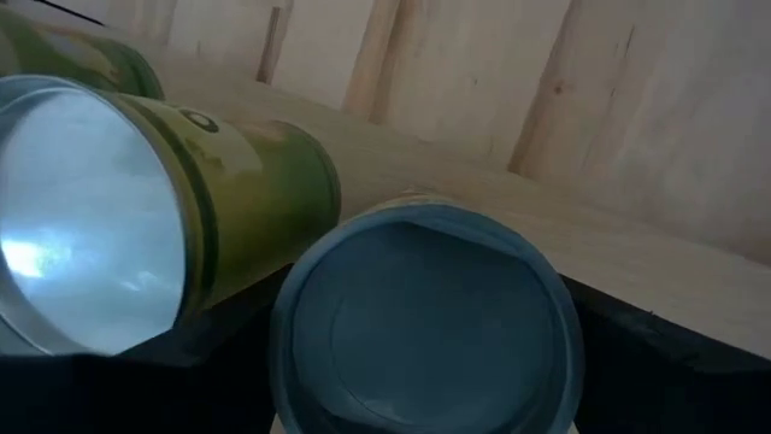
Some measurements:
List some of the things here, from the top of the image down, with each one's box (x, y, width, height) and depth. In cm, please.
1. green tin can: [0, 6, 164, 93]; 12.9 cm
2. green tin can: [0, 76, 340, 278]; 8.0 cm

